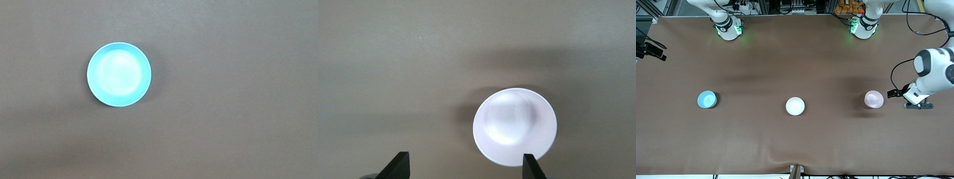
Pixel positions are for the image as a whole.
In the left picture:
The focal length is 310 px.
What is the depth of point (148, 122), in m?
0.639
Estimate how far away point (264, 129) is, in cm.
63.9
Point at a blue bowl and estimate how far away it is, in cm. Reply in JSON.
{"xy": [120, 73], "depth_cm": 60.9}
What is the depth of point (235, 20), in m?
0.598
